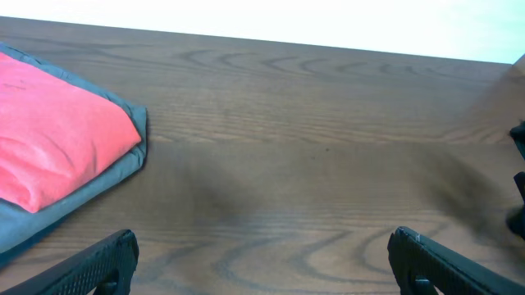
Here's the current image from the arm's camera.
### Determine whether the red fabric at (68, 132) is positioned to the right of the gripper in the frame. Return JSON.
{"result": false}

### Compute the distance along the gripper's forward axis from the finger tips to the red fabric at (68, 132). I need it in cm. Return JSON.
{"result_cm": 21.5}

